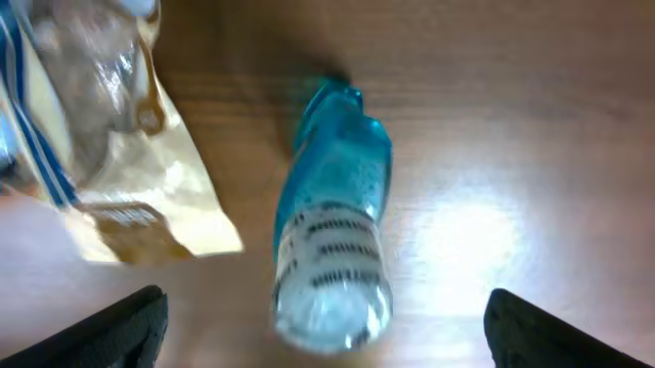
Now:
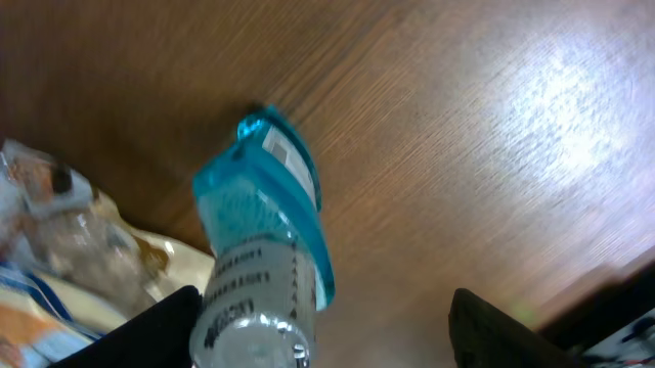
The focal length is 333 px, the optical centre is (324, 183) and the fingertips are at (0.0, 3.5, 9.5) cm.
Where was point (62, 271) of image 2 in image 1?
[42, 46]
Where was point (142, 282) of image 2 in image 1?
[112, 124]
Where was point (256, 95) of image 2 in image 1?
[353, 69]
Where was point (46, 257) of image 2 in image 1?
[37, 21]
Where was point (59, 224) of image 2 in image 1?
[91, 8]
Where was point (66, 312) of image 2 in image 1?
[20, 88]
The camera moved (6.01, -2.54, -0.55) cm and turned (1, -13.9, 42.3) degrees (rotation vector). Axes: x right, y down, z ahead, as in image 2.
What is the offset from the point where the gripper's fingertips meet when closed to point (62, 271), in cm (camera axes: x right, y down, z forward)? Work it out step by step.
Same point in image 1: (42, 46)
Lens distortion: small
With the camera's turn undone = (42, 46) rotated by (-1, 13.9, -42.3) degrees = (142, 236)
Shift in x = 142 − 62 = 80 px
Pixels from centre = 142 − 324 = -182 px
Depth = (focal length × move right − pixels from centre × move ahead) / shift = (333 × 6.01 − (-182) × (-0.55)) / 80 = (2001.33 − 100.1) / 80 = 1901.23 / 80 = 23.8 cm
Right of the camera ≈ -18.9 cm
Down from the camera ≈ 6.4 cm
From the fingertips = (right, down, depth) − fingertips = (-18.9, 6.4, 23.8) − (0.0, 3.5, 9.5) = (-18.9, 2.9, 14.3) cm
Between the fingers? no
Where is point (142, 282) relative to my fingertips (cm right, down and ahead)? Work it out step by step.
Same point in image 1: (112, 124)
Lens distortion: small
With the camera's turn undone = (112, 124) rotated by (-1, 13.9, -42.3) degrees = (221, 250)
Shift in x = 221 − 142 = 79 px
Pixels from centre = 221 − 324 = -103 px
Depth = (focal length × move right − pixels from centre × move ahead) / shift = (333 × 6.01 − (-103) × (-0.55)) / 79 = (2001.33 − 56.65) / 79 = 1944.68 / 79 = 24.6 cm
Right of the camera ≈ -13.6 cm
Down from the camera ≈ 7.4 cm
From the fingertips = (right, down, depth) − fingertips = (-13.6, 7.4, 24.6) − (0.0, 3.5, 9.5) = (-13.6, 3.9, 15.1) cm
Between the fingers? no
